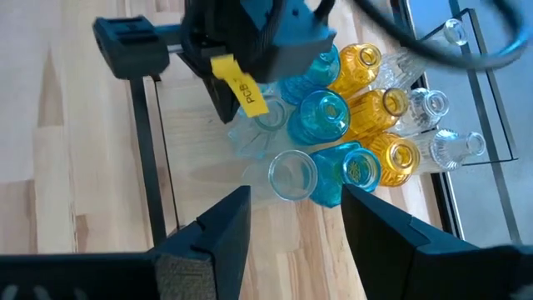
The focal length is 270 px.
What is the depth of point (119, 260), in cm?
3.5
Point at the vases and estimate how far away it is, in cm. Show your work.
Position in the image: (333, 134)
Edge pixels: (318, 90), (318, 143)
Apparent size = 143 − 90 = 53 px
Physical size ≈ 6.5 cm
Distance from the camera = focal length × physical size / apparent size = 270 × 6.5 / 53 = 33.1 cm
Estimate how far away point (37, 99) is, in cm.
37.0
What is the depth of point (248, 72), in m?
0.165
